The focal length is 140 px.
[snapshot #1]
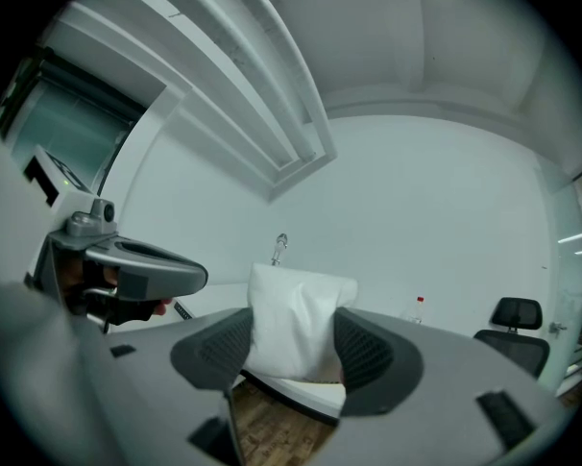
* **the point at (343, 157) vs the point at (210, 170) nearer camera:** the point at (210, 170)
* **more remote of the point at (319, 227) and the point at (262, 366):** the point at (319, 227)
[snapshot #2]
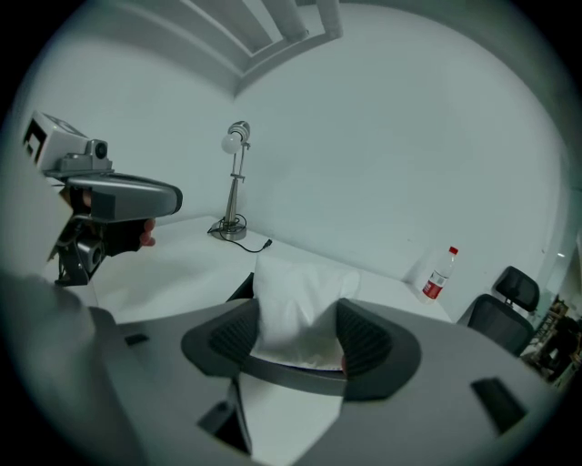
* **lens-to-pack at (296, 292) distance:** 95 mm
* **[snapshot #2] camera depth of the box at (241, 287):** 178 mm
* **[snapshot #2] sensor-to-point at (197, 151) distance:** 538 mm
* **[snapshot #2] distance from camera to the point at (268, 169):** 589 mm
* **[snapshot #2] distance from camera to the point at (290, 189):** 576 mm
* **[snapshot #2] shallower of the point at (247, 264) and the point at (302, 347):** the point at (302, 347)
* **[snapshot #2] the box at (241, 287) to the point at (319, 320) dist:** 130 mm
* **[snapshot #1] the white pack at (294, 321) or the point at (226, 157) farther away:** the point at (226, 157)
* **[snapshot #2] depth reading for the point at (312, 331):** 85 mm
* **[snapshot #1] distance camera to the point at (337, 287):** 111 mm
